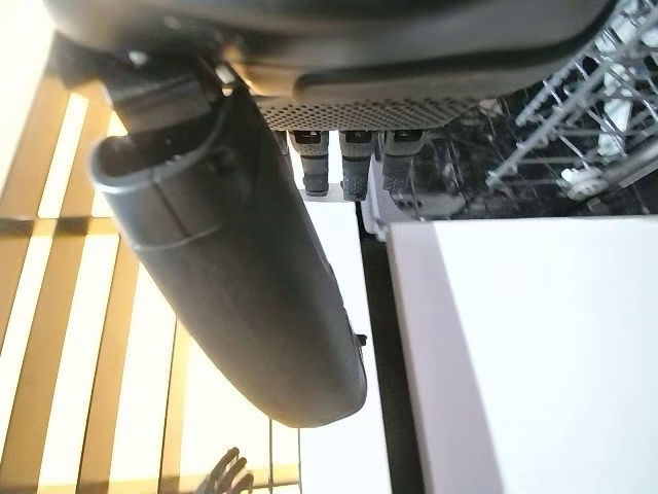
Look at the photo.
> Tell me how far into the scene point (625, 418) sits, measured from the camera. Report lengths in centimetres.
21.8 cm
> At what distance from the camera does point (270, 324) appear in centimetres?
6.3 cm
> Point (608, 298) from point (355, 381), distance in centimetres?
28.7 cm
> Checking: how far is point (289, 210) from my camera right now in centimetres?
6.0 cm
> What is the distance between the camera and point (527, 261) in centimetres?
26.0 cm
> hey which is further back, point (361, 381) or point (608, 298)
point (608, 298)
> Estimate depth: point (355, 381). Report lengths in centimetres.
8.7 cm
